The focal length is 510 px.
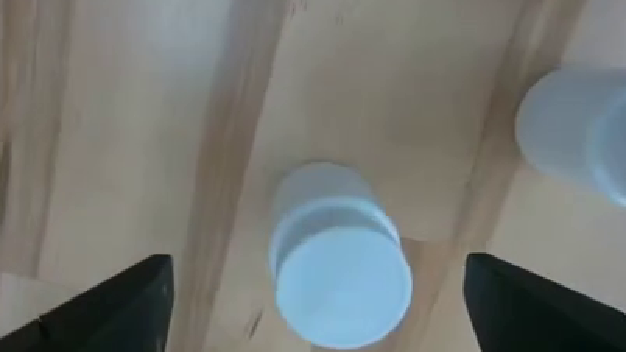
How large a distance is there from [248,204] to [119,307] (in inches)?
4.71

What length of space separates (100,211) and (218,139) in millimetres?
56

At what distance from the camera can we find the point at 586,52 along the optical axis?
19.2 centimetres

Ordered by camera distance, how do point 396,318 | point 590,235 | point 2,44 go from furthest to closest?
point 590,235 > point 2,44 > point 396,318

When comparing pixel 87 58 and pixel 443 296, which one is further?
pixel 443 296

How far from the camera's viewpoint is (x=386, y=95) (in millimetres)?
191

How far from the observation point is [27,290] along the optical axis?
201 mm

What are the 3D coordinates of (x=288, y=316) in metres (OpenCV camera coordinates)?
(-0.006, 0.037, 0.130)

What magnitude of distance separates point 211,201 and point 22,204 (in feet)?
0.245

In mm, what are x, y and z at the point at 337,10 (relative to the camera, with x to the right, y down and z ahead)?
(8, -59, 183)

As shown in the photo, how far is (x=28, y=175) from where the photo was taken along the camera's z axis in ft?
0.623

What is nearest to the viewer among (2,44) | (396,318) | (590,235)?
(396,318)

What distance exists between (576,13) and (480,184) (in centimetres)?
6.9

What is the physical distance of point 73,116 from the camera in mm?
186

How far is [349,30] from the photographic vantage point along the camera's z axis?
0.185 m

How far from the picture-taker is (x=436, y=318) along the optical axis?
0.699 feet

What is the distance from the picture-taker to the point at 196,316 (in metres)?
0.207

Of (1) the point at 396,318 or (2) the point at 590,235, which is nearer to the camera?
(1) the point at 396,318

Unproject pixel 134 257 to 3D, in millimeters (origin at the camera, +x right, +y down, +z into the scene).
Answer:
(-72, 33, 200)

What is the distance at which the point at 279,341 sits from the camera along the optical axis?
212mm

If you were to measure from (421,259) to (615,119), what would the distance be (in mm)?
91

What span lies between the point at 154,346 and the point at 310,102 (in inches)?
4.64

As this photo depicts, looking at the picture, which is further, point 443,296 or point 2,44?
point 443,296
